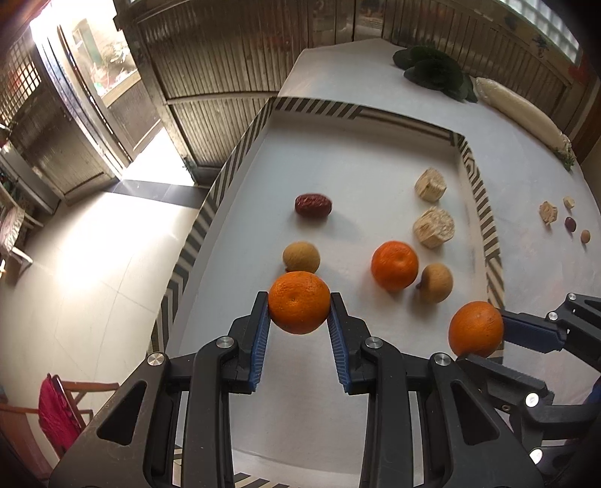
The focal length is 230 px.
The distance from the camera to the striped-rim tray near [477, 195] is 16.5cm.
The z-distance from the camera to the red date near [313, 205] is 17.3cm.
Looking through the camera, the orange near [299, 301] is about 10.3cm away.
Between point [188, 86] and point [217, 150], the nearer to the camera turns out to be point [188, 86].
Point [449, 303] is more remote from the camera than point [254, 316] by 5.2cm.
